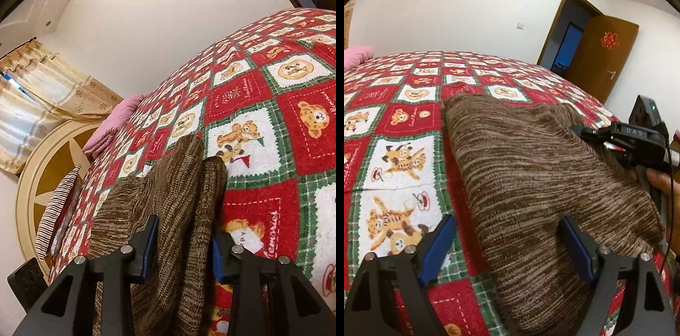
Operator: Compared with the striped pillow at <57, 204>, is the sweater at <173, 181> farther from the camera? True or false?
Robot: false
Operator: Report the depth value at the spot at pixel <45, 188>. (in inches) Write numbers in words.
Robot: thirty-eight inches
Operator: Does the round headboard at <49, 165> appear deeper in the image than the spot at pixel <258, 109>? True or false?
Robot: true
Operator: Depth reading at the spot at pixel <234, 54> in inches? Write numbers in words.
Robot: eleven inches
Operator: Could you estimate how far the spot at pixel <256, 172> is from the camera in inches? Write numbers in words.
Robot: four inches
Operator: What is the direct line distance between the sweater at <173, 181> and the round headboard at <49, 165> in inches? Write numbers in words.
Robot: fifty-three inches
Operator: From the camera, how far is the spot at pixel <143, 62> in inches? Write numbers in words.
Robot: sixty-one inches
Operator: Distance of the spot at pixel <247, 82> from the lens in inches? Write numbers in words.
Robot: seven inches
